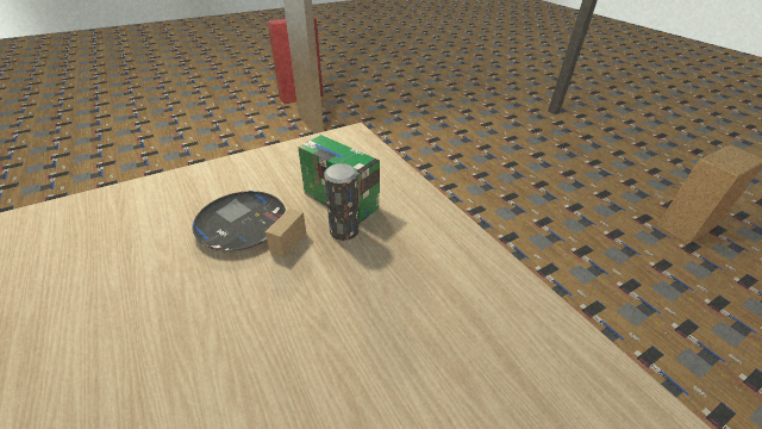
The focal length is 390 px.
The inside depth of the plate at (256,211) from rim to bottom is 0.013 meters.
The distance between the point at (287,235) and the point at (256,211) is 0.136 meters.
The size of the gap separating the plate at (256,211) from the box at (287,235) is 0.009 meters.
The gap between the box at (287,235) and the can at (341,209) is 0.042 meters.
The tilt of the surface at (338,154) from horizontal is 0 degrees.
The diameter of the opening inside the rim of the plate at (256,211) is 0.159 meters.
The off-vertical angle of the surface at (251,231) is 90 degrees.
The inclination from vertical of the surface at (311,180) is 0 degrees.
